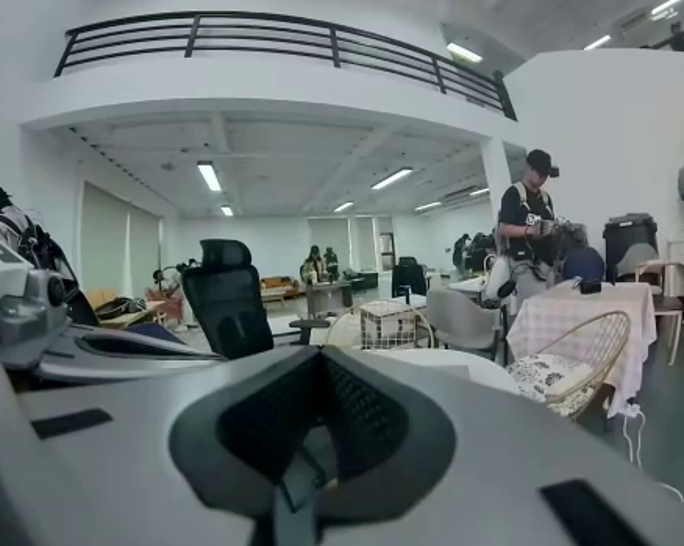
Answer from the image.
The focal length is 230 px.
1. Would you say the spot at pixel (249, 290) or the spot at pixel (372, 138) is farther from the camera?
The spot at pixel (372, 138).
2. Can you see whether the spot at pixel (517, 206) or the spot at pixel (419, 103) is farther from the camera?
The spot at pixel (419, 103).
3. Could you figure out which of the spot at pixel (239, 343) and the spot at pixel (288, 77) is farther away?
The spot at pixel (288, 77).
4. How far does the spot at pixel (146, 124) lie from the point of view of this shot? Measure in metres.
1.76 meters.
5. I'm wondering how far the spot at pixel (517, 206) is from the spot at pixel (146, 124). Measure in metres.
3.57 meters.
